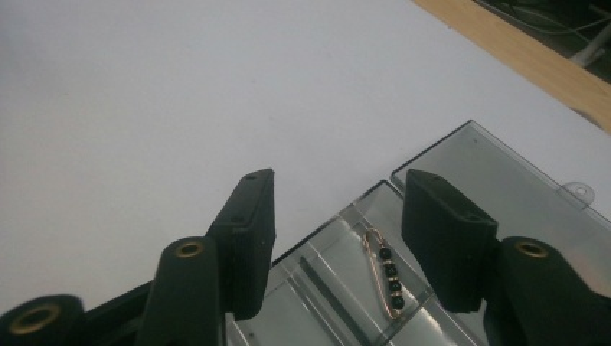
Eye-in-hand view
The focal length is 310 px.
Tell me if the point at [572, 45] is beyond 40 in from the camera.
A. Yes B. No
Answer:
A
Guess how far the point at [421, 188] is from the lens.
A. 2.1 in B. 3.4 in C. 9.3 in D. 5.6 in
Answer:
B
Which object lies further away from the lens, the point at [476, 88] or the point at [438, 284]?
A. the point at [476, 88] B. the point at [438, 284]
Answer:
A
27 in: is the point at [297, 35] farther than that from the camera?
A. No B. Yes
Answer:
A
